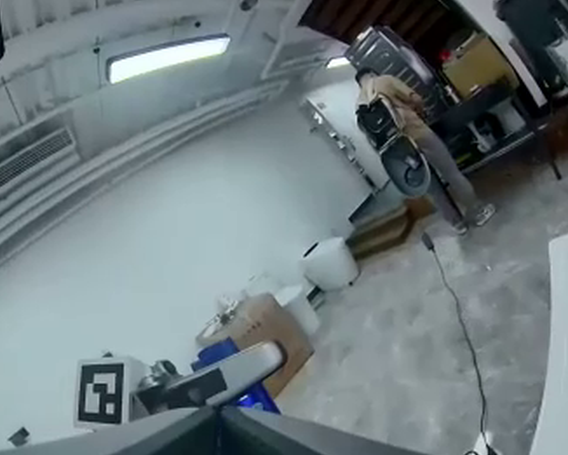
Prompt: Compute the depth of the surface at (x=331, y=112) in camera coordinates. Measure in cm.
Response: About 487.5 cm.

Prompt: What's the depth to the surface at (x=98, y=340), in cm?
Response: About 184.8 cm.

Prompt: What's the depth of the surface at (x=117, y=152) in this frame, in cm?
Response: About 217.1 cm.

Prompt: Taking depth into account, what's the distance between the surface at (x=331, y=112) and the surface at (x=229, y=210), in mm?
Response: About 3048 mm.

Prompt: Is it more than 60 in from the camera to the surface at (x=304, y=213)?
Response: Yep.

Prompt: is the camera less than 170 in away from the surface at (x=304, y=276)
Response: Yep.

